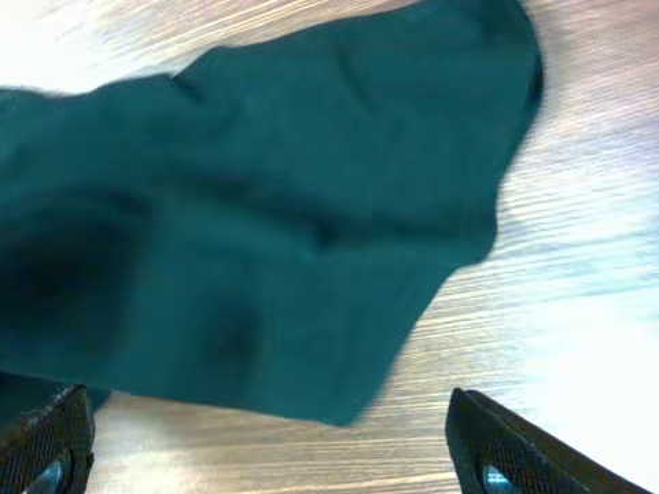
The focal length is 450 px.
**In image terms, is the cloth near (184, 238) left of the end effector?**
yes

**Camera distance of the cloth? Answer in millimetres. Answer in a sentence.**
From where the picture was taken, the cloth is about 273 mm away.

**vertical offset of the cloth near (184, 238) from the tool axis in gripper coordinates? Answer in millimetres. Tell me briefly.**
Move 38 mm down.

